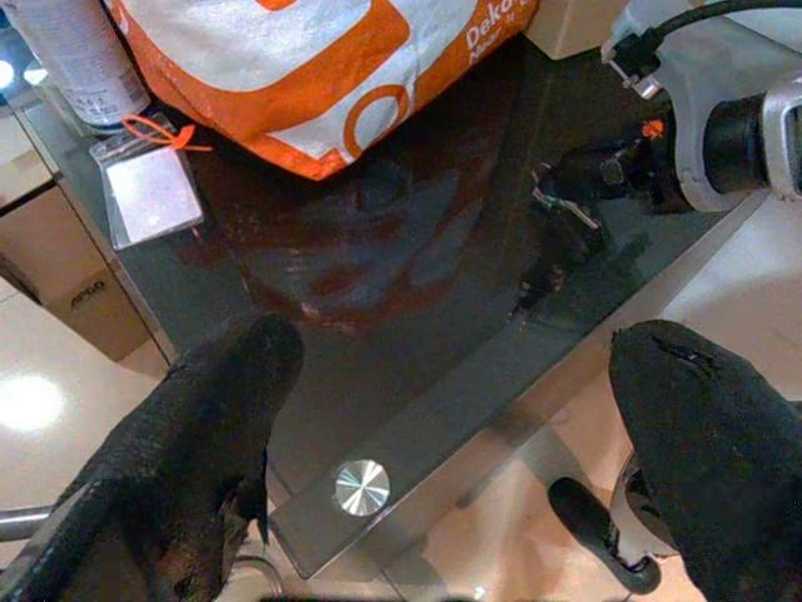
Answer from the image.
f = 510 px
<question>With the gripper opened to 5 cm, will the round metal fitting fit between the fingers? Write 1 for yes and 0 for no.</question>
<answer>1</answer>
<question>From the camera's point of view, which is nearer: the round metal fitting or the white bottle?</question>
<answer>The round metal fitting</answer>
